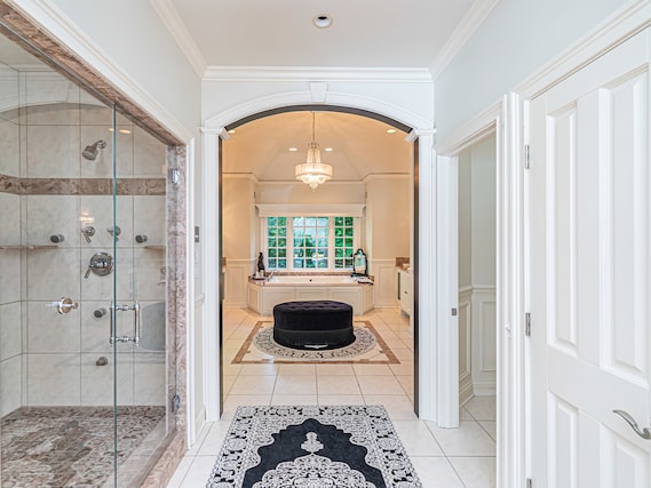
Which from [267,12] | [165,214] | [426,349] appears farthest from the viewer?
[426,349]

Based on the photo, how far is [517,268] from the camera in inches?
67.6

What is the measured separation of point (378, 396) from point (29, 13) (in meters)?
3.41

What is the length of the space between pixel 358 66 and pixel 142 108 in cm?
171

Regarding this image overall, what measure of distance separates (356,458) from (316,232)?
5808mm

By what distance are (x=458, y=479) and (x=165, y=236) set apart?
2469mm

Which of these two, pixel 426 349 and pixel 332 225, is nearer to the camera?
pixel 426 349

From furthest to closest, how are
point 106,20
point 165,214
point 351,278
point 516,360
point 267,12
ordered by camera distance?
point 351,278
point 165,214
point 267,12
point 516,360
point 106,20

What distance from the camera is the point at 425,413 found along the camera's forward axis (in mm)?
2875

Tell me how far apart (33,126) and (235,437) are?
2.51 metres

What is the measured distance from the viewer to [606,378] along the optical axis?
1.24 m

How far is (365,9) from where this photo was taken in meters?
2.07

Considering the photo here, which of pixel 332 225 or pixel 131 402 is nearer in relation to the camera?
pixel 131 402

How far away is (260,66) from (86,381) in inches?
103

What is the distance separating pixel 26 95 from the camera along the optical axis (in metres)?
1.98

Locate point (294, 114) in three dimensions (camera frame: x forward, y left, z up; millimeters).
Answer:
(5429, 491, 2011)

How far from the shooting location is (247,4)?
78.3 inches

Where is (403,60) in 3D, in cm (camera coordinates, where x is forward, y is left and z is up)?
(268, -58, 139)

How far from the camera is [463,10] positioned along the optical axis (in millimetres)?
2105

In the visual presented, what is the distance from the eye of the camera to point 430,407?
286 centimetres

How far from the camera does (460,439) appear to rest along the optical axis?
8.60 ft

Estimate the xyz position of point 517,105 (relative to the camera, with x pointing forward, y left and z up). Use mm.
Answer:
(1717, -915, 663)

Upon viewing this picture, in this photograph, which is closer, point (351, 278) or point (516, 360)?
point (516, 360)
